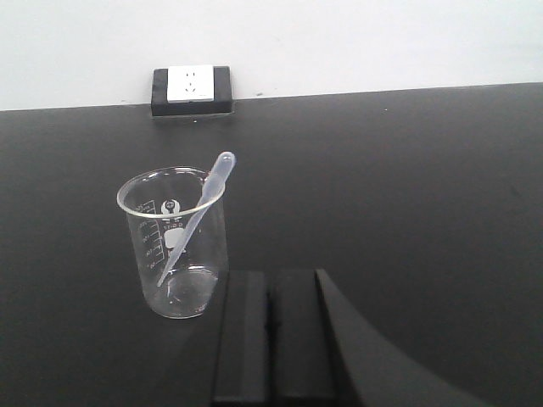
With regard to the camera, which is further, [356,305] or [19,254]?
[19,254]

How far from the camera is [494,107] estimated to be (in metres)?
0.775

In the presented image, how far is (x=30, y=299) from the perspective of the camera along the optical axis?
356mm

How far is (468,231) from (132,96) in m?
0.698

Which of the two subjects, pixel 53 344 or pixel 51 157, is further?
pixel 51 157

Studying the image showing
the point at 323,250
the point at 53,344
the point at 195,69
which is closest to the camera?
the point at 53,344

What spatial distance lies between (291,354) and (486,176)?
521 mm

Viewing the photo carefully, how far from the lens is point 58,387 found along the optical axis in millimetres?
280

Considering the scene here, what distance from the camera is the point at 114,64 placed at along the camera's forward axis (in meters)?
0.835

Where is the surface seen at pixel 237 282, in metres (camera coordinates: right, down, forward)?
(-0.009, 0.023, 0.105)

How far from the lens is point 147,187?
1.116ft

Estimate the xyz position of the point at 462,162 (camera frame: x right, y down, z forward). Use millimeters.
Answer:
(259, -37, 570)

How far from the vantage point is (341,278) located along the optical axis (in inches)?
14.44

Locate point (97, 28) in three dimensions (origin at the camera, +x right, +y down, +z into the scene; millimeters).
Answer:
(-331, -307, 800)

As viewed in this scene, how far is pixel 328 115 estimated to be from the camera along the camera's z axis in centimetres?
77.0

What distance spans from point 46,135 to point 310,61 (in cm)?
51.8

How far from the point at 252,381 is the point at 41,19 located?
899mm

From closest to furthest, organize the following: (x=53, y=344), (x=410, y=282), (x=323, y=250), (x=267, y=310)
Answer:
(x=267, y=310) < (x=53, y=344) < (x=410, y=282) < (x=323, y=250)

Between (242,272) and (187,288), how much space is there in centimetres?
22.9

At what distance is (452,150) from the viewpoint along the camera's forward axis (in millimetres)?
606

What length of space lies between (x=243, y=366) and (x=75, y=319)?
305 mm

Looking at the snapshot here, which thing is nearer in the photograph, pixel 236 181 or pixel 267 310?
pixel 267 310

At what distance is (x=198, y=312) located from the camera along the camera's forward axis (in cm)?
33.4
